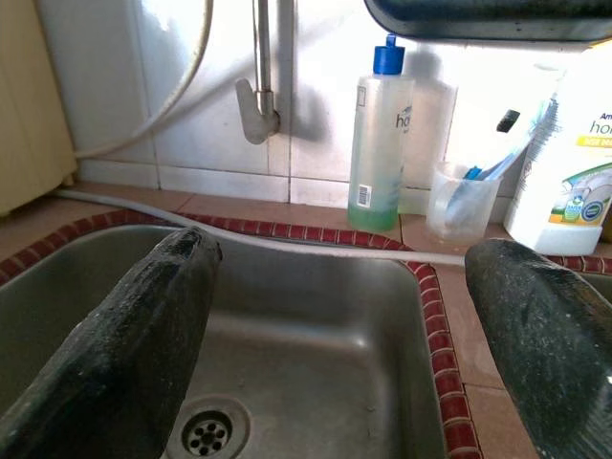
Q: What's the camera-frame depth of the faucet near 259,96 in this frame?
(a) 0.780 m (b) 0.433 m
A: b
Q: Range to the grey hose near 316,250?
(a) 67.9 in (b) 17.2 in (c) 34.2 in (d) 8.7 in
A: b
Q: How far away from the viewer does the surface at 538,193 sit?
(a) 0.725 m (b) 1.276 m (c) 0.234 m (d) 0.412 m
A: d
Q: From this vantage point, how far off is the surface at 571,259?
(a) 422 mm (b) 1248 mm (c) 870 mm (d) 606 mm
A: a
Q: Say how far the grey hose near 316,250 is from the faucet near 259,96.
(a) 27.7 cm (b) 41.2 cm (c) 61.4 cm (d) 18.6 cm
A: d
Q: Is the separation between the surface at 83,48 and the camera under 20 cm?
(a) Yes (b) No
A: b
